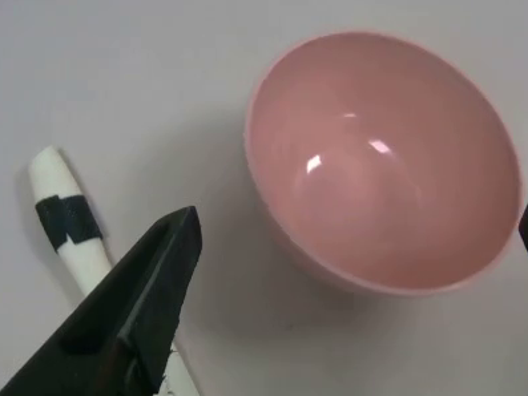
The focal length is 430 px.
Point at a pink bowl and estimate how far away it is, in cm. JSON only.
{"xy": [381, 156], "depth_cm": 27.8}
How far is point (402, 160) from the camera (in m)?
0.28
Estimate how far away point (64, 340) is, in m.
0.08
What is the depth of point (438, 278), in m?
0.21
